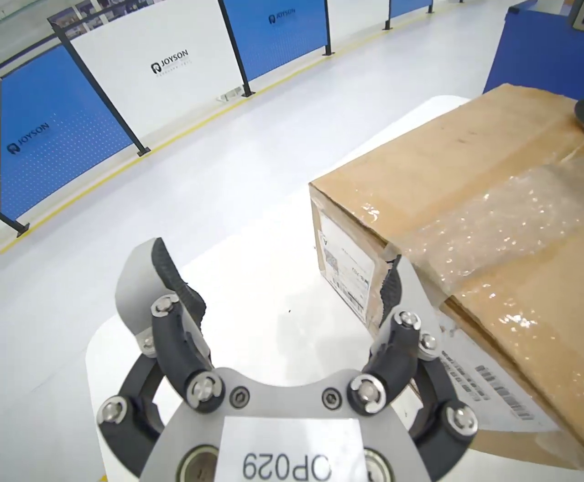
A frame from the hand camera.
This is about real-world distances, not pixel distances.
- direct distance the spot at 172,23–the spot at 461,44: 3.34 meters.
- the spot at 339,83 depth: 2.30 meters.
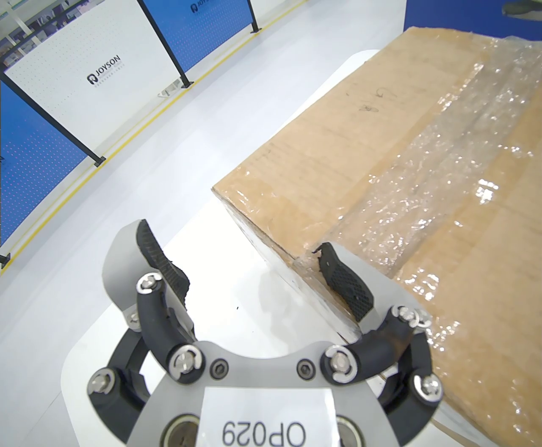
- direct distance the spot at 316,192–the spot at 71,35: 2.83 meters.
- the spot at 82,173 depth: 2.14 meters.
